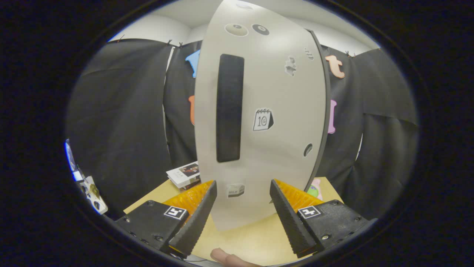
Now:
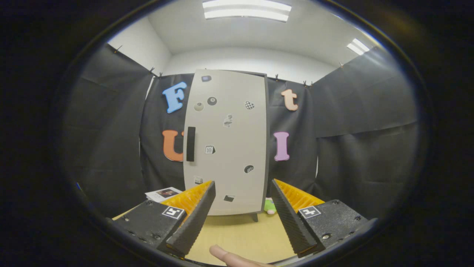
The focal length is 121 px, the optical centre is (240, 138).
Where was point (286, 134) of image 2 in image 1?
[334, 103]
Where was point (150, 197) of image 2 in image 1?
[171, 176]
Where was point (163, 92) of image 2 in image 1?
[186, 58]
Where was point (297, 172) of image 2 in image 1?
[340, 149]
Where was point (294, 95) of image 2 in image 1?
[340, 63]
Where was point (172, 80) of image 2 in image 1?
[194, 46]
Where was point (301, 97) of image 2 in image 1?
[347, 66]
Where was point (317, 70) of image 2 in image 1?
out of view
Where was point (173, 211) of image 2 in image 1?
on the gripper
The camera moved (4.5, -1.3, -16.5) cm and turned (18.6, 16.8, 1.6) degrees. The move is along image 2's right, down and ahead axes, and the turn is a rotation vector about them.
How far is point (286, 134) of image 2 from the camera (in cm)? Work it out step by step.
Same point in image 1: (334, 103)
Lens distortion: too large to triangulate
Depth ≈ 112.5 cm
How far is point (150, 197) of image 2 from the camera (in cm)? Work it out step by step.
Same point in image 1: (171, 176)
Lens distortion: too large to triangulate
Depth ≈ 47.7 cm
